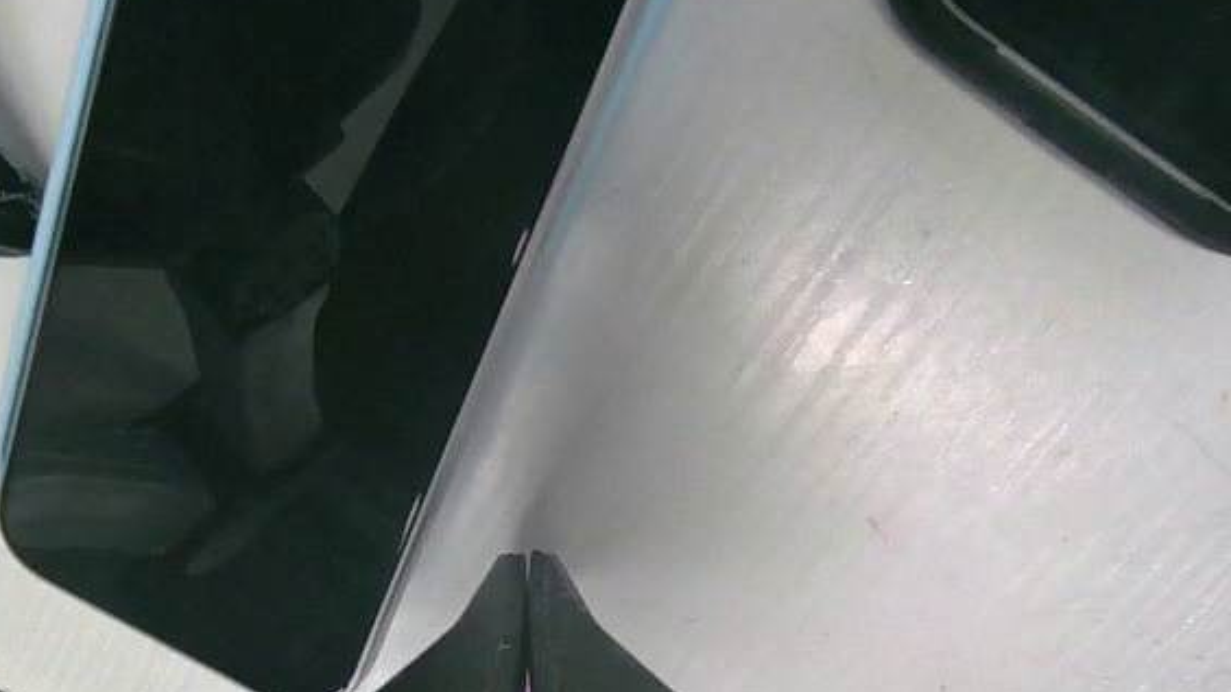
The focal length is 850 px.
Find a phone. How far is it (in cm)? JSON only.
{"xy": [321, 125], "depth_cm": 12.0}
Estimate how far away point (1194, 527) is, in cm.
14.2
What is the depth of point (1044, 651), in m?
0.15
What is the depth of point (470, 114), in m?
0.12
